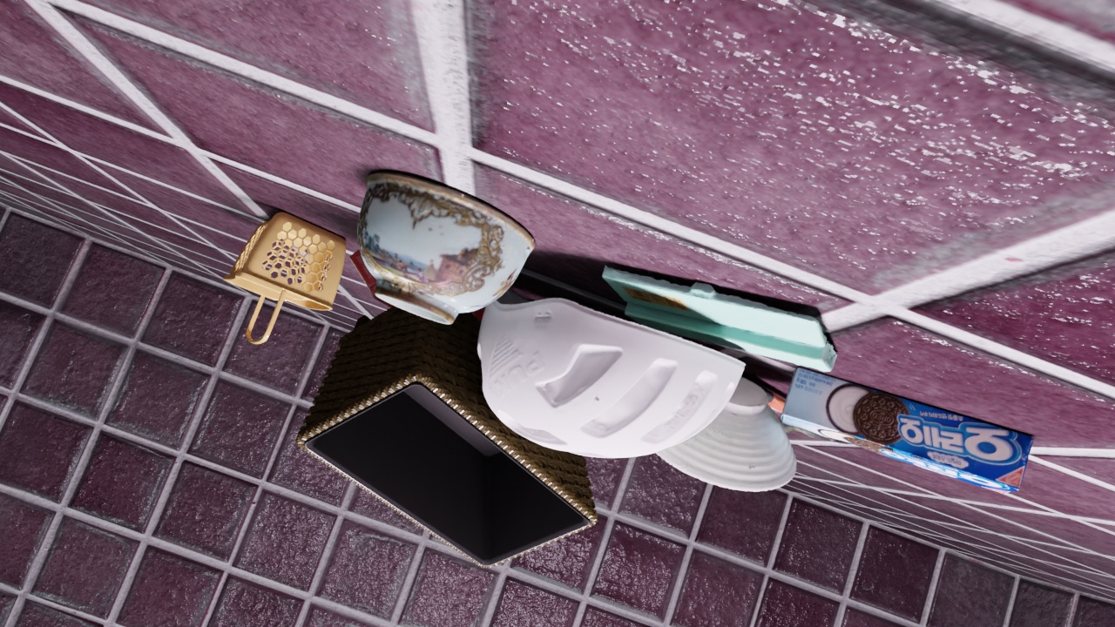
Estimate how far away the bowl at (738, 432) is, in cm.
86.9
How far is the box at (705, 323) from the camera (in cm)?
69.8
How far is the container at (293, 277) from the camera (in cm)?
107.0
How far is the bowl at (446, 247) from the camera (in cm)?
70.2
